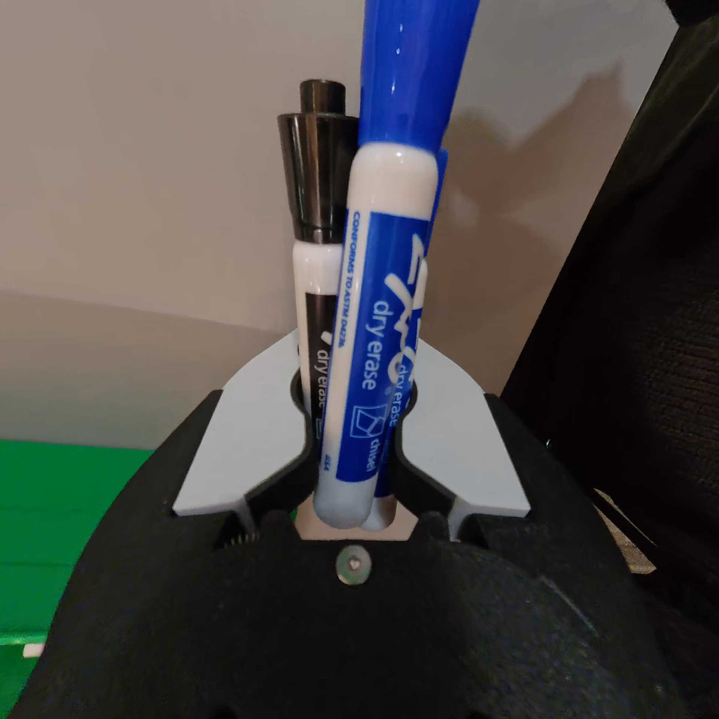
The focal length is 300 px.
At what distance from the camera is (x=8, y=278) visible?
0.465 feet

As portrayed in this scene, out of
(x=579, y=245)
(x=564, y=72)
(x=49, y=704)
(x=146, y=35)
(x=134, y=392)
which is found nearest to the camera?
(x=49, y=704)

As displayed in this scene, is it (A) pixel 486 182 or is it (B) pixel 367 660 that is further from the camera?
(A) pixel 486 182

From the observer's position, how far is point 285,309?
0.539ft

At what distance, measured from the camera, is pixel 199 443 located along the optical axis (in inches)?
3.00

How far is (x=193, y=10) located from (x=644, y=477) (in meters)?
0.337

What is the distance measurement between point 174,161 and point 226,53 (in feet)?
0.153

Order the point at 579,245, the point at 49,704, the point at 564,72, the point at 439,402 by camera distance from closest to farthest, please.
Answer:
the point at 49,704 → the point at 439,402 → the point at 564,72 → the point at 579,245

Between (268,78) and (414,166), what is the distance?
0.398 ft

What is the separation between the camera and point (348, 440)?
7.5 cm

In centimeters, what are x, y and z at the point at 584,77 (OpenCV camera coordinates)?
(10.4, -13.0, 13.9)

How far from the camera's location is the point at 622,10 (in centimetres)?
13.1

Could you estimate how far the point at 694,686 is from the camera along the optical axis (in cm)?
15.7

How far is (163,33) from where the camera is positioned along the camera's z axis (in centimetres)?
11.6

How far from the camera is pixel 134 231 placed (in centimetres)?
14.1

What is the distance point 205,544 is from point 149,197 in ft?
0.491

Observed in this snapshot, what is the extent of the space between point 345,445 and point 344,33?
0.162 metres

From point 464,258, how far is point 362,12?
4.35 inches

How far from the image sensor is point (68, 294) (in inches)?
5.81

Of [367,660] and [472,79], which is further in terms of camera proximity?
[472,79]

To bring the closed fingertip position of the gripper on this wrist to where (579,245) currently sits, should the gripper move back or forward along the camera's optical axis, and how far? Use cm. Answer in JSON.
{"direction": "forward", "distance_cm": 6.4}

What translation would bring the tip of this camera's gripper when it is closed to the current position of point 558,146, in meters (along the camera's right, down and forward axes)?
(0.100, -0.096, 0.004)

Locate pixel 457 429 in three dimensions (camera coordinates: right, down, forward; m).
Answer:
(0.026, 0.019, 0.081)

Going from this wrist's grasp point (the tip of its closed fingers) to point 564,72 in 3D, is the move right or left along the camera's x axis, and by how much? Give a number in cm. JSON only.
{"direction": "right", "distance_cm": 9.5}

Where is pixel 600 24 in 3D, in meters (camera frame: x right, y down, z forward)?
(0.106, -0.146, 0.132)

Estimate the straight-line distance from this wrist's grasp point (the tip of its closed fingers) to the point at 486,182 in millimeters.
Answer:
103
